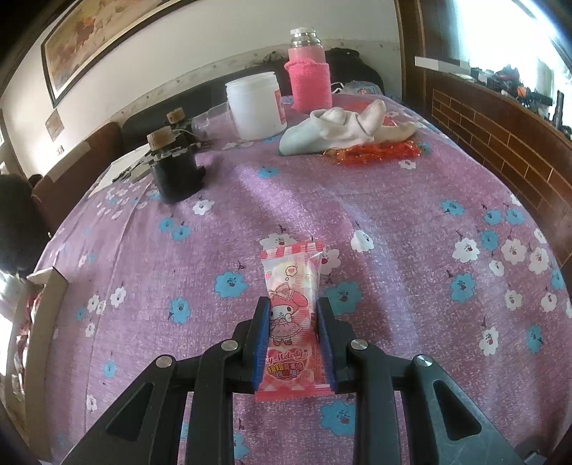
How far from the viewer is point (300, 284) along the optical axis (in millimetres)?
119

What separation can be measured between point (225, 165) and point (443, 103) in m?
1.07

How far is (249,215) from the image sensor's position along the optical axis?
0.19 meters

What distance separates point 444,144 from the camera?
0.19 metres

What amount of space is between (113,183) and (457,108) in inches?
48.05

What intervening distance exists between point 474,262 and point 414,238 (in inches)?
2.15

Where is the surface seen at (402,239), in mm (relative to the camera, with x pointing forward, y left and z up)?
(150, -82, 5)

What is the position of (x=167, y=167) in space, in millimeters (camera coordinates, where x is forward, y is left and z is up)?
(207, 139, 88)

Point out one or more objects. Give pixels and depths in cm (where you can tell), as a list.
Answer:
- box (47, 290)
- pink-sleeved bottle (309, 79): 30.8 cm
- white jar (256, 104): 27.1 cm
- purple flowered tablecloth (393, 222): 16.1 cm
- white cloth (343, 129): 20.6 cm

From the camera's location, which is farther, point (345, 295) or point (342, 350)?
point (345, 295)

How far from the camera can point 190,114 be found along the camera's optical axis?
112.4cm

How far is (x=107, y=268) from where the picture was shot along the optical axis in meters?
0.19

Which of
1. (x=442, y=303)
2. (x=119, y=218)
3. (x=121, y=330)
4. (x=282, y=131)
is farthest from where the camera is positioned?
(x=282, y=131)

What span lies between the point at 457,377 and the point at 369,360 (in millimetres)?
73

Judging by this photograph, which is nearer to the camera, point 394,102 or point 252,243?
point 252,243

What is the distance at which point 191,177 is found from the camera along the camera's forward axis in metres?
0.23

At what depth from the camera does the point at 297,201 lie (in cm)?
18.1

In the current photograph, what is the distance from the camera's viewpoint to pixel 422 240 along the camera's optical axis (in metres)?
0.15
